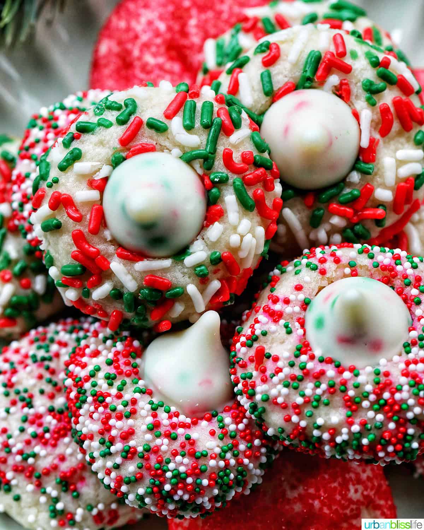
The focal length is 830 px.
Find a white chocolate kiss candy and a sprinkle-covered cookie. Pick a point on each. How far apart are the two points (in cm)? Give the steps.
White chocolate kiss candy: at (357, 322), depth ≈ 15.9 cm
Sprinkle-covered cookie: at (155, 206), depth ≈ 16.3 cm
Gap in the image plane ≈ 4.5 cm
Depth gap = 16.3 − 15.9 = 0.4 cm
Distance = √(gap in the image plane² + depth gap²) = √(4.5² + 0.4²) = 4.5 cm
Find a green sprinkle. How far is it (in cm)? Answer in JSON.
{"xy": [213, 135], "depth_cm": 17.0}
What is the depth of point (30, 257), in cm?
20.4
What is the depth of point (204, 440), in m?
0.172
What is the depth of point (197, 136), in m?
0.171
